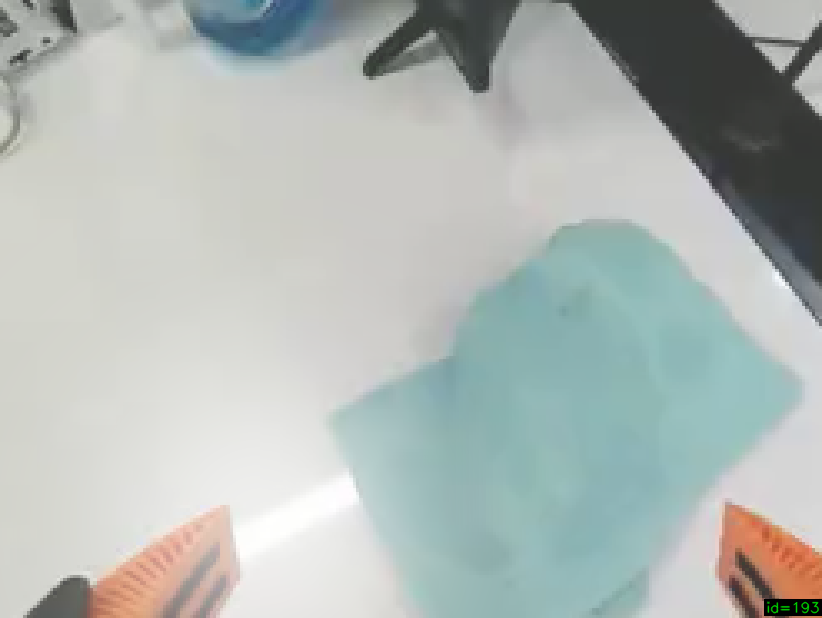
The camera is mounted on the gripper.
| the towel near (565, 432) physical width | 16.2 cm. |
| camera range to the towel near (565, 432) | 31.8 cm. |
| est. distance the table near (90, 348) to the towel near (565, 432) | 27.7 cm. |
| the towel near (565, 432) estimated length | 23.0 cm. |
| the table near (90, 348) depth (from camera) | 35.3 cm. |
